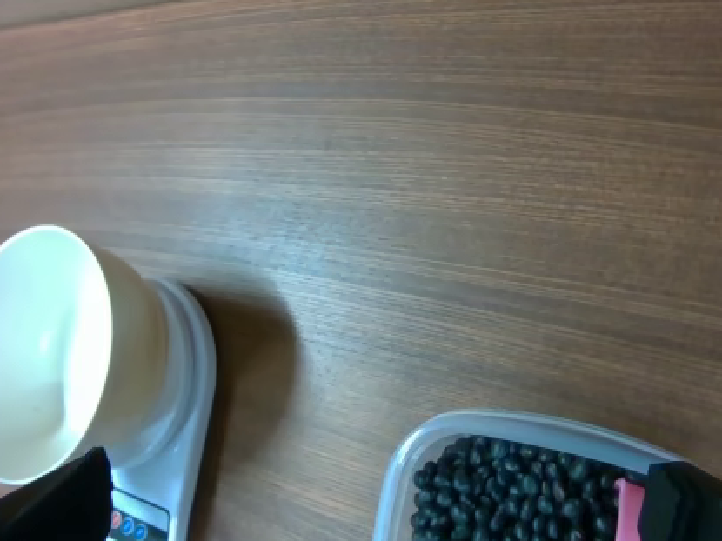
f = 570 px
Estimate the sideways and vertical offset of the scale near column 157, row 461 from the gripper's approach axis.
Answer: 16.5 centimeters to the left and 21.3 centimeters down
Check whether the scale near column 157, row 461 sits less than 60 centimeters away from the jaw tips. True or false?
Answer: true
